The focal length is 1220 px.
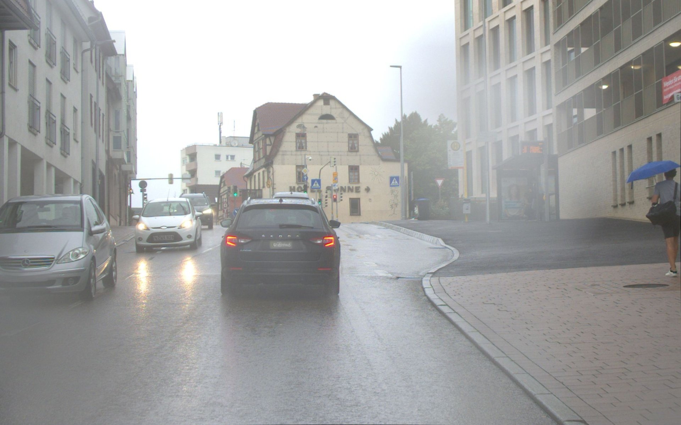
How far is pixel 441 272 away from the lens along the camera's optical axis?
23.9m

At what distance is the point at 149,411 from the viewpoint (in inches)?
337

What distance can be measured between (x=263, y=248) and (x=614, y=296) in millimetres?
4849

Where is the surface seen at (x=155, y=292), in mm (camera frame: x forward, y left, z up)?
(18774, 2821, -1289)

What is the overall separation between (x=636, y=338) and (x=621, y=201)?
120 feet

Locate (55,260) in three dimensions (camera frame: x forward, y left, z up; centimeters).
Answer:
(1805, 420, -77)

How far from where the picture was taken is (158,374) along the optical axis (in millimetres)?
10379

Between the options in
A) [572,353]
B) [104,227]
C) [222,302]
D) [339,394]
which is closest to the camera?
[339,394]

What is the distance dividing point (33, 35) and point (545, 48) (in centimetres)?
4246

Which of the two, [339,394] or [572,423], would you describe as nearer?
[572,423]

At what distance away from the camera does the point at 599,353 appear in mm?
11040

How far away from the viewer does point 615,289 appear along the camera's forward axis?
57.9ft

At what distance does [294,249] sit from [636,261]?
9.19 m

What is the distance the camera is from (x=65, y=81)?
4247 cm

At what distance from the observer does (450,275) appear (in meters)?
22.5

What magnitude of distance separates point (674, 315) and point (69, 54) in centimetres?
3316

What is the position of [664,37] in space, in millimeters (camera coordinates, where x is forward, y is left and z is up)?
(42591, -11428, 5941)

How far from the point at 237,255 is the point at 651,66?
1200 inches

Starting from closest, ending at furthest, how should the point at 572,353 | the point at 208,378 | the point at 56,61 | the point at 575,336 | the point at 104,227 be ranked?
the point at 208,378 → the point at 572,353 → the point at 575,336 → the point at 104,227 → the point at 56,61

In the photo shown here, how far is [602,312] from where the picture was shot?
580 inches

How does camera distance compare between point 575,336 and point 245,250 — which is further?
point 245,250

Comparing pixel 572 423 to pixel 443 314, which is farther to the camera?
pixel 443 314

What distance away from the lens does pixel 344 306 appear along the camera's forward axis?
1620 centimetres
